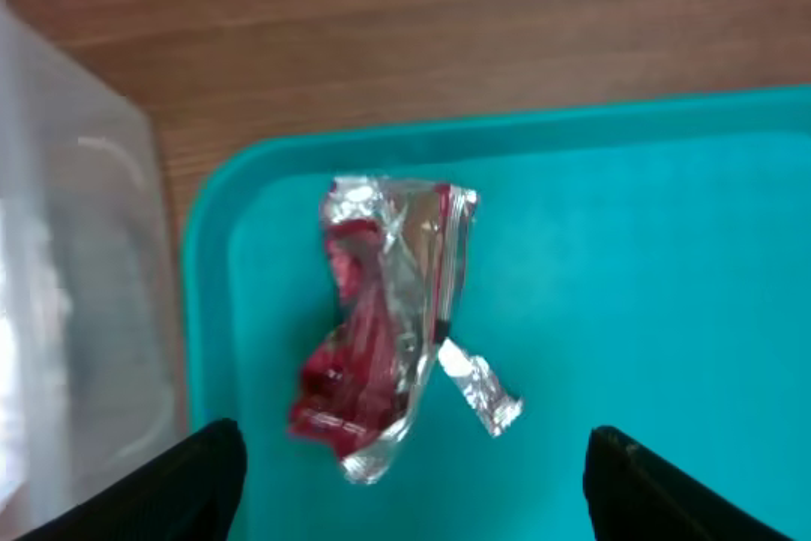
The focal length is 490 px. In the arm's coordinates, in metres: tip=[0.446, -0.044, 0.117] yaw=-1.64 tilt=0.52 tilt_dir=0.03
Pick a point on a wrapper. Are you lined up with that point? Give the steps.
Wrapper: pixel (385, 317)
Where the gripper would land: (425, 375)
Error right in the picture ≈ -0.016 m
Error up in the picture ≈ 0.022 m
Picture right, in the arm's axes = (cos(yaw), sin(yaw)) = (cos(-1.64), sin(-1.64)) = (-0.069, -0.998)
Picture up, in the arm's axes = (-sin(yaw), cos(yaw)) = (0.998, -0.069)
Move = error right × picture right + error up × picture up = -0.016 × (-0.069, -0.998) + 0.022 × (0.998, -0.069) = (0.023, 0.014) m
Goal = tip + move = (0.446, -0.044) + (0.023, 0.014) = (0.469, -0.030) m
Distance to move = √(0.023² + 0.014²) = 0.027 m
Lined up (within 0.02 m)? 0.027 ≥ 0.02, so no
